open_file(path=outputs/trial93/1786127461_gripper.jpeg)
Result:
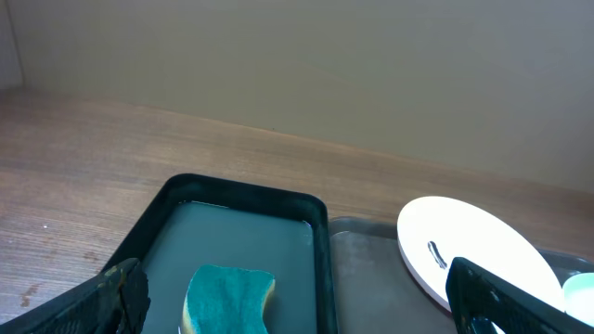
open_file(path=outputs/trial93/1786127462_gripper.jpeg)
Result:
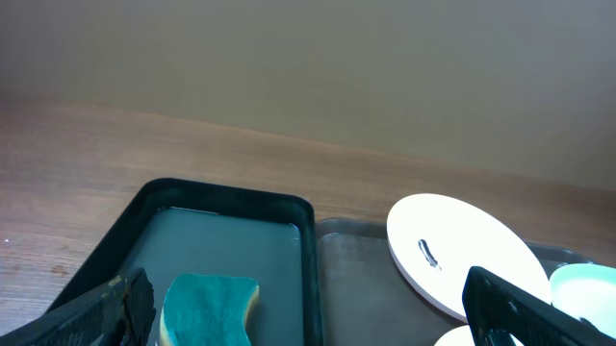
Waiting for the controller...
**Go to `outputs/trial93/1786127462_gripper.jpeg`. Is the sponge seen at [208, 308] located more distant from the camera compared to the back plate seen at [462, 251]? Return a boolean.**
false

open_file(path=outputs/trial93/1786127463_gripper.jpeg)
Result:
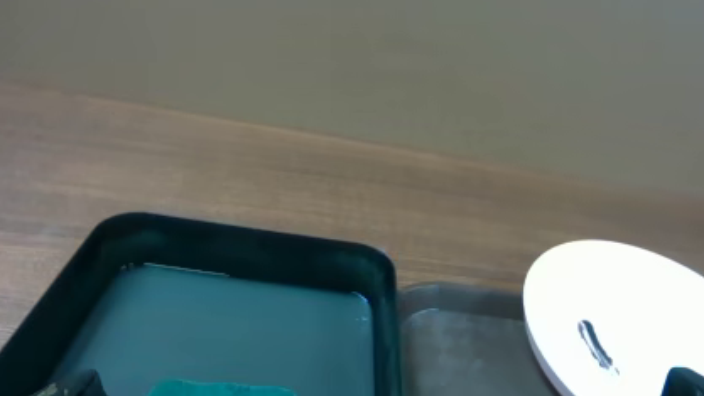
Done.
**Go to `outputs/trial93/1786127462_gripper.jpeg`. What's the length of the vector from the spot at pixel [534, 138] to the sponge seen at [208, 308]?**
0.704 m

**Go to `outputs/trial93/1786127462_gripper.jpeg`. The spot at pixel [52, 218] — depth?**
0.323 m

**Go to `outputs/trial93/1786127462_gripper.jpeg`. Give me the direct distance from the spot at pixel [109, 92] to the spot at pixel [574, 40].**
0.849 m

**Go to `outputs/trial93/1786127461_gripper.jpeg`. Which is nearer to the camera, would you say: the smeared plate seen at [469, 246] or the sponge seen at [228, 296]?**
the sponge

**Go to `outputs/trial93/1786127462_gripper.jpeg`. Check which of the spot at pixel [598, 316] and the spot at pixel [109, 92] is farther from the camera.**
the spot at pixel [109, 92]

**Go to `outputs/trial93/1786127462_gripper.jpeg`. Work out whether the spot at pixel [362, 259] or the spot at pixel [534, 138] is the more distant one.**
the spot at pixel [534, 138]

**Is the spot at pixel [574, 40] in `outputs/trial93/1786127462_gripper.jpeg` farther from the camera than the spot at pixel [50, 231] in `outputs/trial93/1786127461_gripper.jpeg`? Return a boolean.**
true

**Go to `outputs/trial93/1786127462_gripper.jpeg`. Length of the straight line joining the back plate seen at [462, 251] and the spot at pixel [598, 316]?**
0.152 m

